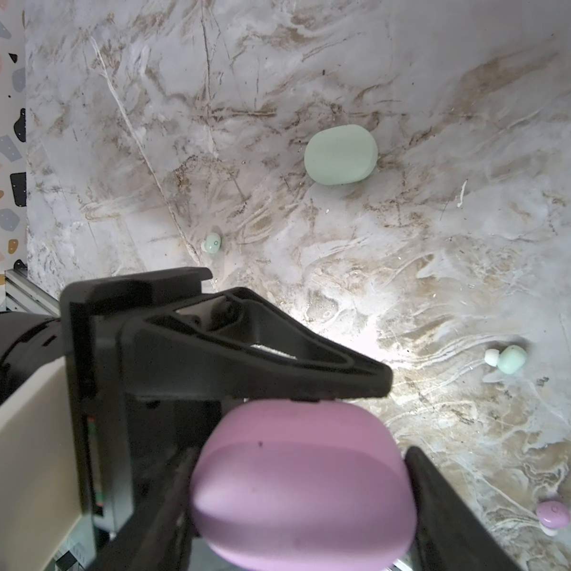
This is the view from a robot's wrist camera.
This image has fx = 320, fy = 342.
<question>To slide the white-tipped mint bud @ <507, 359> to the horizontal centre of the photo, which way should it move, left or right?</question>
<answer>left</answer>
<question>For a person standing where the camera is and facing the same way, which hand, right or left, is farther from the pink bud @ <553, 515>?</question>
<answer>left</answer>
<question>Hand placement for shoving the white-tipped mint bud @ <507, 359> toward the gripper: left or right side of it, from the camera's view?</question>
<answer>right</answer>
